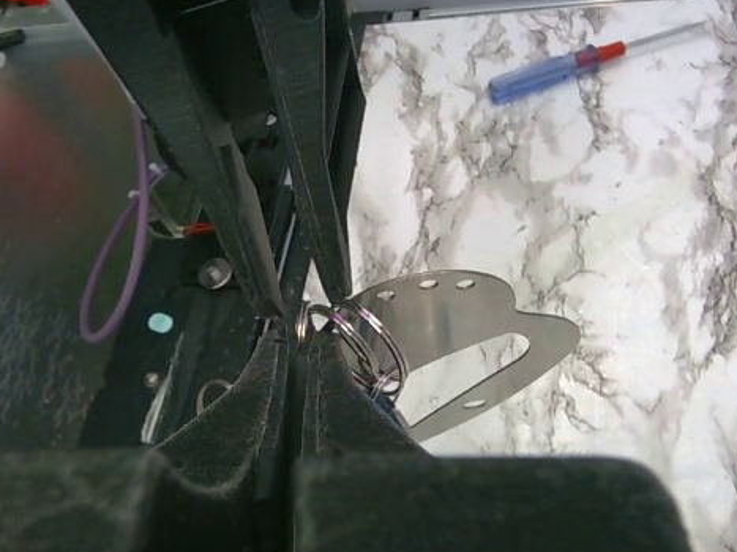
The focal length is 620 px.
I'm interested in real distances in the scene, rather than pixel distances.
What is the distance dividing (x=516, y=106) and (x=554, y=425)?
0.949ft

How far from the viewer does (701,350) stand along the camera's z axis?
41.5 centimetres

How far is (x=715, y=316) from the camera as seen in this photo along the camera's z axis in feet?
1.393

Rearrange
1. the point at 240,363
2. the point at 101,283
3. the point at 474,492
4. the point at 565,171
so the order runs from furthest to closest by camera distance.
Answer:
the point at 101,283 → the point at 565,171 → the point at 240,363 → the point at 474,492

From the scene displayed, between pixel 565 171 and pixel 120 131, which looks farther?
pixel 120 131

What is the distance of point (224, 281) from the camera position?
1.679 feet

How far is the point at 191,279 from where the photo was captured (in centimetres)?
52.4

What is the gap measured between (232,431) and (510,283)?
40.3cm

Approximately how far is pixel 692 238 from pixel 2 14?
0.922 meters

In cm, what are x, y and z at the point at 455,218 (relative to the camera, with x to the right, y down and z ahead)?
(7.0, -4.7, 50.8)

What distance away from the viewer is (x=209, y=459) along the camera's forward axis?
7.3 cm

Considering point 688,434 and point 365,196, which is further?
point 365,196

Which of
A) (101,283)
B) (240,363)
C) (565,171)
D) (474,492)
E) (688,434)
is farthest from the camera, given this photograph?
(101,283)

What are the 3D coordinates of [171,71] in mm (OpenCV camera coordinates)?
(-51, -52, 155)

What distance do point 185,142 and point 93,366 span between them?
398mm

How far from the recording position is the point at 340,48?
0.192 m

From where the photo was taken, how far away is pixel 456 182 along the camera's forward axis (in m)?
0.526

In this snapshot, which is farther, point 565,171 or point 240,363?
point 565,171

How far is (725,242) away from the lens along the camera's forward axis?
45.1cm

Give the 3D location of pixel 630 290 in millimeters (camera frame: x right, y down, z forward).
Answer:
(184, 10, 446)

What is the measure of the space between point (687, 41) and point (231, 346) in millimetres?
476

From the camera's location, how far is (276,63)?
15.7 centimetres

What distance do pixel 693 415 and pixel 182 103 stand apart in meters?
0.370
